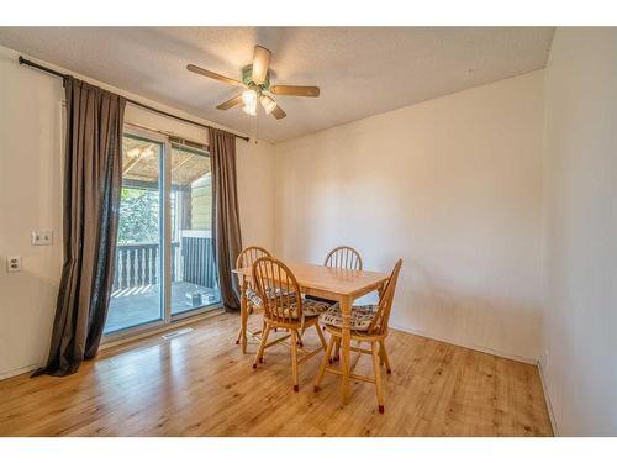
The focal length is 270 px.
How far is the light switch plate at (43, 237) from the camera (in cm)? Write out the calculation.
Edges: (31, 238), (52, 238)
True span ≈ 17.2 cm
Apparent span = 52 - 31 = 21 px
Distance = focal length · true span / apparent span = 270 · 17.2 / 21 = 221.1 cm
